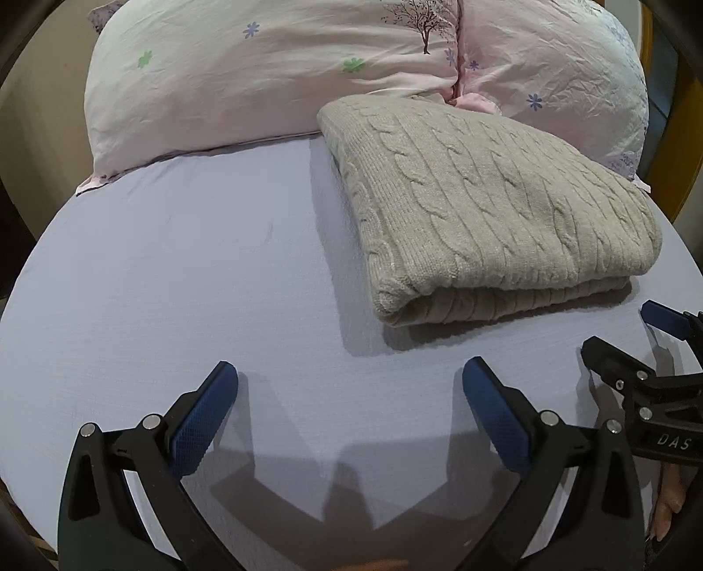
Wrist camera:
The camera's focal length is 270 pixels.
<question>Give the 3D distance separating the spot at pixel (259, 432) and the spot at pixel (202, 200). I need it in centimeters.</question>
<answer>Best guess: 18.5 cm.</answer>
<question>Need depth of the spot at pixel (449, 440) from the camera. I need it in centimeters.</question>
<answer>Around 9.4 cm.</answer>
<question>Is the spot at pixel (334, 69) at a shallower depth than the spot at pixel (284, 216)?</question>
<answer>No</answer>
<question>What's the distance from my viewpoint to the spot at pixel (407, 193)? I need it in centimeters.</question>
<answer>Around 10.1 cm.</answer>
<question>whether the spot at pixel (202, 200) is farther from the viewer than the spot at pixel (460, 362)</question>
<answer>Yes</answer>
